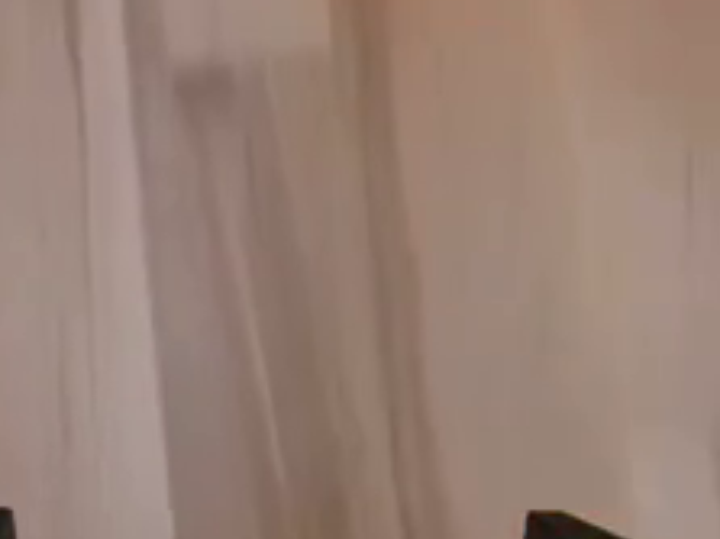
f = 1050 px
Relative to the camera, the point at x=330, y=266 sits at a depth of 22 cm.
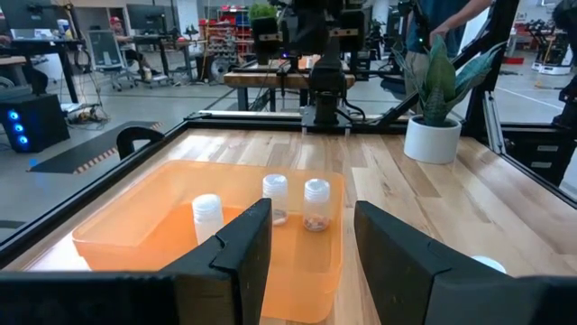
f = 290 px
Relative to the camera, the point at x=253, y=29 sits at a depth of 50 cm.
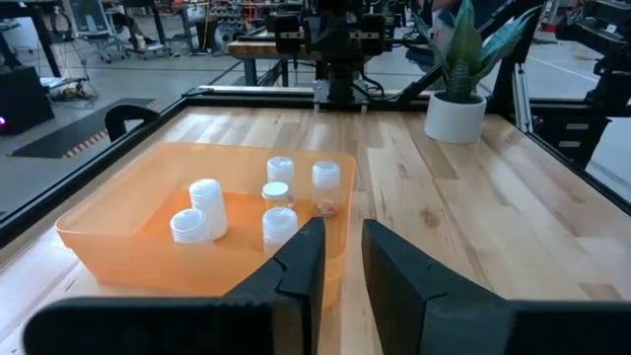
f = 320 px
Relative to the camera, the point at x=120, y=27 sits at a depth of 435 cm.
